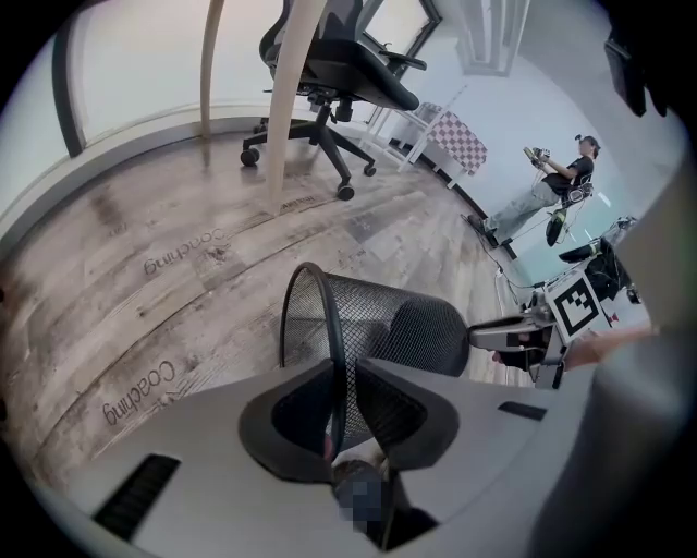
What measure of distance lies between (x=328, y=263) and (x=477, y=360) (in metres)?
0.665

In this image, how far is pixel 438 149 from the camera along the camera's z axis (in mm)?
1998

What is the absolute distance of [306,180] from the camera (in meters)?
0.575

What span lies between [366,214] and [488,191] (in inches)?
106.15

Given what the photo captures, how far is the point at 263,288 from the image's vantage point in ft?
1.064

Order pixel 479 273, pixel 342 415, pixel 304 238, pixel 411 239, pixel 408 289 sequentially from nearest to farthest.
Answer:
pixel 342 415
pixel 304 238
pixel 408 289
pixel 411 239
pixel 479 273

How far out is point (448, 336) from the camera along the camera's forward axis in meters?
0.177

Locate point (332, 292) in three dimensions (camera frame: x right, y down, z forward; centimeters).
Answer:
(-0.9, 1.0, 13.1)

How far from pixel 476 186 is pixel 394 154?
68.08 inches

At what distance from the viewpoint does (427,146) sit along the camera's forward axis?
2.058m

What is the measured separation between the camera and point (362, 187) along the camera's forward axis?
0.727 meters

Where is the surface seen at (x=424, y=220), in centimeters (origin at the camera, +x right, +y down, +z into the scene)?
(45.4, -33.6, 85.0)

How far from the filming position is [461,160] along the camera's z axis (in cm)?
150.5

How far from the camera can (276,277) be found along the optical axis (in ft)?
1.140

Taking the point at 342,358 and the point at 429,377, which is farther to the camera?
the point at 342,358

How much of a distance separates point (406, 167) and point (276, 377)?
191.9 cm

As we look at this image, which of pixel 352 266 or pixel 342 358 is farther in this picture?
pixel 352 266

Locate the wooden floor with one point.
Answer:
(88, 317)
